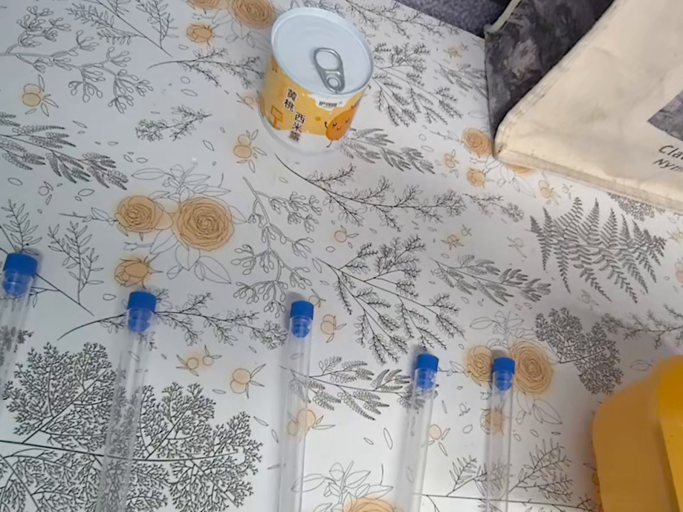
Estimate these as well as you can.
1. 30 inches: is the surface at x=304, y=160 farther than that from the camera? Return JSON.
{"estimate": false}
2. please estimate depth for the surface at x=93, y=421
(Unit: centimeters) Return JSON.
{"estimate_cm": 27.9}
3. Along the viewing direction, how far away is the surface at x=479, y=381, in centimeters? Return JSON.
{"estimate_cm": 35.8}
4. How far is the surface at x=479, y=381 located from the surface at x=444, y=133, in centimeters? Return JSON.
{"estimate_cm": 21.2}
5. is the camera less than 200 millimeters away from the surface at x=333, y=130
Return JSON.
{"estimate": false}
